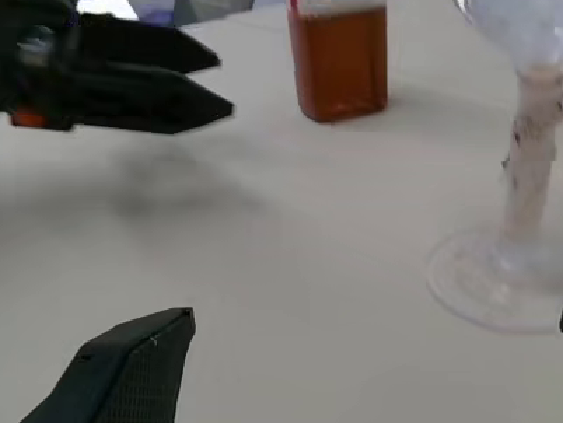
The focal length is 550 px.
Question: Is the drink small enough across to fit a 12cm opening?
Answer: yep

Question: Compute the depth of the drink in camera coordinates. (Unit: cm) Use a full sentence.
Answer: The distance between the lens and the drink is 33.4cm.

